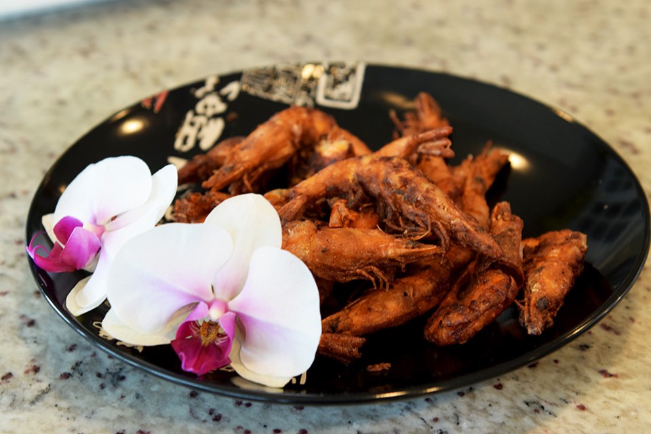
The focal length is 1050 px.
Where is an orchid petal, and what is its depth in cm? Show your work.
Location: (278, 314)
Endpoints: (274, 384), (277, 248)
Apparent size = sqrt((277 - 274)^2 + (384 - 248)^2) = 136 px
True size: about 4.6 cm
Distance from the camera = focal length * true size / apparent size = 1050 * 4.6 / 136 = 35.5 cm
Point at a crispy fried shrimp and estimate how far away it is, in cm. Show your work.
Location: (395, 200)
Endpoints: (305, 180), (498, 247)
Apparent size = sqrt((498 - 305)^2 + (247 - 180)^2) = 204 px
True size: about 7.8 cm
Distance from the camera = focal length * true size / apparent size = 1050 * 7.8 / 204 = 40.1 cm
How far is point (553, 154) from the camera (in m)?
0.468
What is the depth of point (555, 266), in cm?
39.5
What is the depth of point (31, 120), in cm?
57.2
